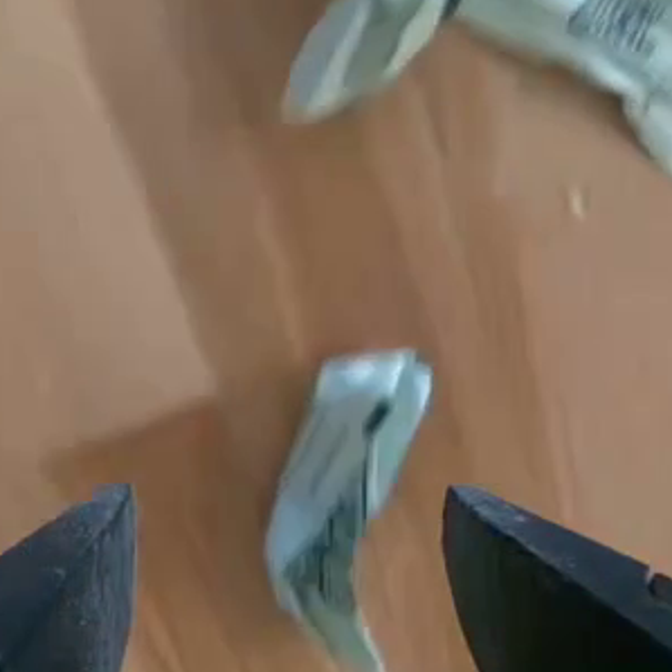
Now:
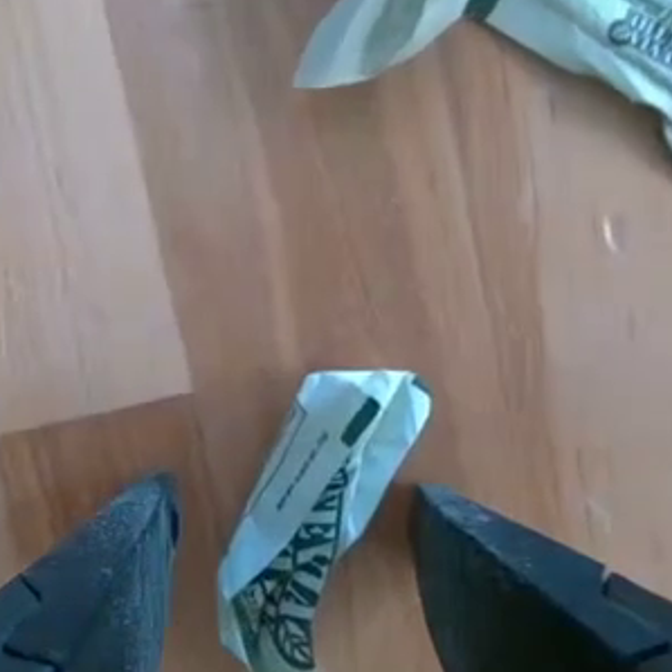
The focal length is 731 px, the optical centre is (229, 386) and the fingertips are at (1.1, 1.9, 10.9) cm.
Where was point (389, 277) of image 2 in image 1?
[383, 267]
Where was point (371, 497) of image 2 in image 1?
[391, 467]
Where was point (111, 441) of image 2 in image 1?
[150, 447]
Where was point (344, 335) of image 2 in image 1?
[346, 326]
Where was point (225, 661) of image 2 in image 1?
[280, 609]
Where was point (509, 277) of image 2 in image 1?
[489, 252]
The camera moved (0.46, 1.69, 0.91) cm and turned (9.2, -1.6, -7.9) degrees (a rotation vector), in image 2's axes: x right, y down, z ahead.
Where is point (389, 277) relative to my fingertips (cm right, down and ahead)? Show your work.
Match in image 1: (383, 267)
Lens distortion: small
Without the rotation = (383, 267) rotated by (-9.2, 1.6, 7.9) degrees = (409, 408)
Parallax in y = 408 - 277 = 131 px
Pixels from centre = 408 - 386 = 22 px
Depth = (focal length * move down - pixels from centre * move ahead) / parallax = (731 * 1.69 - 22 * 0.91) / 131 = (1235.39 - 20.02) / 131 = 1215.37 / 131 = 9.3 cm
Right of the camera = (x - centre x) * depth / focal length = (389 - 229) * 9.3 / 731 = 2.0 cm
Down from the camera = (y - centre y) * depth / focal length = (277 - 386) * 9.3 / 731 = -1.4 cm
Offset = (right, down, depth) - fingertips = (2.0, -1.4, 9.3) - (1.1, 1.9, 10.9) = (0.9, -3.3, -1.6) cm
Would closing now pinch that exact spot? no
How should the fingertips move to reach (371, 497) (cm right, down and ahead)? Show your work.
Match in image 1: (391, 467)
Lens distortion: small
Without the rotation = (391, 467) rotated by (-9.2, 1.6, 7.9) degrees = (397, 614)
Parallax in y = 614 - 497 = 117 px
Pixels from centre = 614 - 386 = 228 px
Depth = (focal length * move down - pixels from centre * move ahead) / parallax = (731 * 1.69 - 228 * 0.91) / 117 = (1235.39 - 207.48) / 117 = 1027.91 / 117 = 8.8 cm
Right of the camera = (x - centre x) * depth / focal length = (371 - 229) * 8.8 / 731 = 1.7 cm
Down from the camera = (y - centre y) * depth / focal length = (497 - 386) * 8.8 / 731 = 1.3 cm
Offset = (right, down, depth) - fingertips = (1.7, 1.3, 8.8) - (1.1, 1.9, 10.9) = (0.6, -0.6, -2.1) cm
Would closing now pinch that exact spot? maybe
